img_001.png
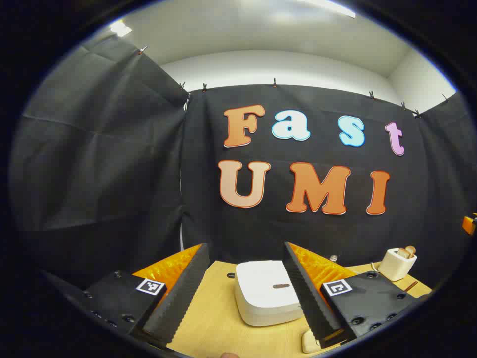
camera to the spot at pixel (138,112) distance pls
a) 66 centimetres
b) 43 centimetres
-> a) 66 centimetres
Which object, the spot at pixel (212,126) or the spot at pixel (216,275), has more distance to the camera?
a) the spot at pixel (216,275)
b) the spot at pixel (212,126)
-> b) the spot at pixel (212,126)
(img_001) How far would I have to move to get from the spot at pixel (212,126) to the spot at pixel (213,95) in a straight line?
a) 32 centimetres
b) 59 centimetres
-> a) 32 centimetres
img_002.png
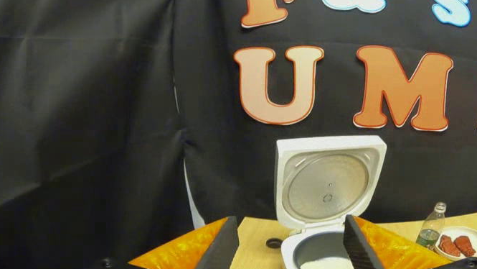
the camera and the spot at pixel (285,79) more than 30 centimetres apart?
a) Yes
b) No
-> a) Yes
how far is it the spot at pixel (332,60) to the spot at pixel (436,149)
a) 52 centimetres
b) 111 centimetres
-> a) 52 centimetres
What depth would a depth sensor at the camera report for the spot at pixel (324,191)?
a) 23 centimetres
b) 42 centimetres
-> b) 42 centimetres
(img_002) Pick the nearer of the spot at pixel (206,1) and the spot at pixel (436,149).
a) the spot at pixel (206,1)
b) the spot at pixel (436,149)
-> b) the spot at pixel (436,149)
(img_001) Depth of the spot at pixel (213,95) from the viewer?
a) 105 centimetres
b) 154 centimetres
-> a) 105 centimetres
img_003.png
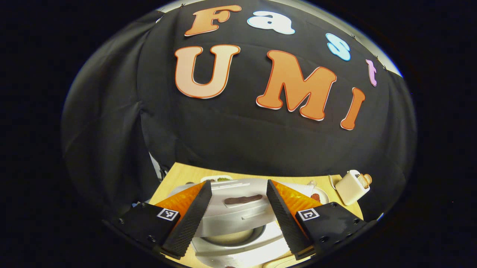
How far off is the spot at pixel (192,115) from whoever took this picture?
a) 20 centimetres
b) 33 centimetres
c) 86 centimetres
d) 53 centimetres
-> d) 53 centimetres
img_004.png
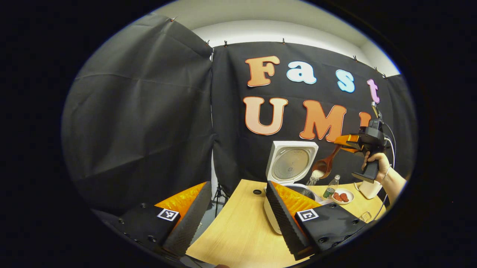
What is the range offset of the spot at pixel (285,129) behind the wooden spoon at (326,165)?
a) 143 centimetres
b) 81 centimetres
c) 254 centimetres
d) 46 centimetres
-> d) 46 centimetres
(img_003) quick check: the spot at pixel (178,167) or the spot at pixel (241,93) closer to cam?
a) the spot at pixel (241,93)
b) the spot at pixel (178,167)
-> a) the spot at pixel (241,93)
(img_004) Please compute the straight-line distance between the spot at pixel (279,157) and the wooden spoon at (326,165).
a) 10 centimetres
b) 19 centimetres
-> b) 19 centimetres
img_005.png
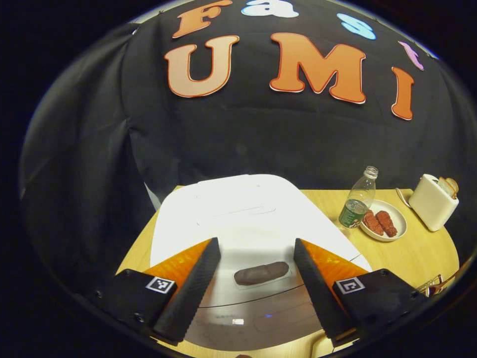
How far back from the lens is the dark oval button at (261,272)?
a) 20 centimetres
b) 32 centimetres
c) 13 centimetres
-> c) 13 centimetres
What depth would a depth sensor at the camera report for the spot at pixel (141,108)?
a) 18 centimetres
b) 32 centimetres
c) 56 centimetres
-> c) 56 centimetres
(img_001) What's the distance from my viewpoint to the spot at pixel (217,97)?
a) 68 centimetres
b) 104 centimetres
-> b) 104 centimetres
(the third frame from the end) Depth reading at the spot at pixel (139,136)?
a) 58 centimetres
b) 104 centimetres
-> a) 58 centimetres
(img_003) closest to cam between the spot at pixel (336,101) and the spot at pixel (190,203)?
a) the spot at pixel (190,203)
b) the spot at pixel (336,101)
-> a) the spot at pixel (190,203)
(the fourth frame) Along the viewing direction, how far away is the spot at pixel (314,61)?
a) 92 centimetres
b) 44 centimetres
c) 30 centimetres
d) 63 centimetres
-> d) 63 centimetres
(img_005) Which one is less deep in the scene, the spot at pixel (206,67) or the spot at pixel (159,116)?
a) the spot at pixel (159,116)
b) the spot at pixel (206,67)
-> b) the spot at pixel (206,67)
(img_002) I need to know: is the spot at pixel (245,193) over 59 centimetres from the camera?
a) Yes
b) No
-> a) Yes
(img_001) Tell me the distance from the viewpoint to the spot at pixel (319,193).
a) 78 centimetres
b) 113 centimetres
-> a) 78 centimetres
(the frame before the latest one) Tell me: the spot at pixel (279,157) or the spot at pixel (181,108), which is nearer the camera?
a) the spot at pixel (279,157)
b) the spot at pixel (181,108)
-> a) the spot at pixel (279,157)
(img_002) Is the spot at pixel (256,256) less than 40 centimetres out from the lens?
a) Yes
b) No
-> b) No
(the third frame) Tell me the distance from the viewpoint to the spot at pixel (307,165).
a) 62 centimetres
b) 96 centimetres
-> a) 62 centimetres
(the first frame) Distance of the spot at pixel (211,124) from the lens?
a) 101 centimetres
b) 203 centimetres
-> a) 101 centimetres
